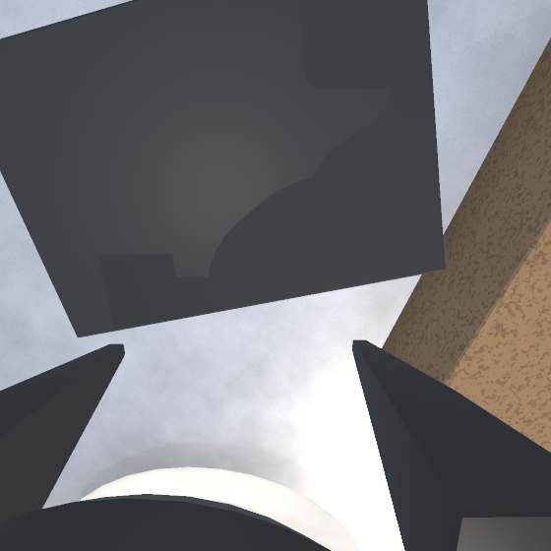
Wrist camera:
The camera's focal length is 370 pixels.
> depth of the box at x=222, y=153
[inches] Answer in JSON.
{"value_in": 4.9}
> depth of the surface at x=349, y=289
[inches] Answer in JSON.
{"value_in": 9.2}
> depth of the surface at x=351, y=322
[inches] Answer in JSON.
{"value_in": 9.5}
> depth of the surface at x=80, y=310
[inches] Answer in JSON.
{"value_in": 5.8}
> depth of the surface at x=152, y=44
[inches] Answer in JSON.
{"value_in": 4.5}
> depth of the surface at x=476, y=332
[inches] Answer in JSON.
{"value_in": 6.3}
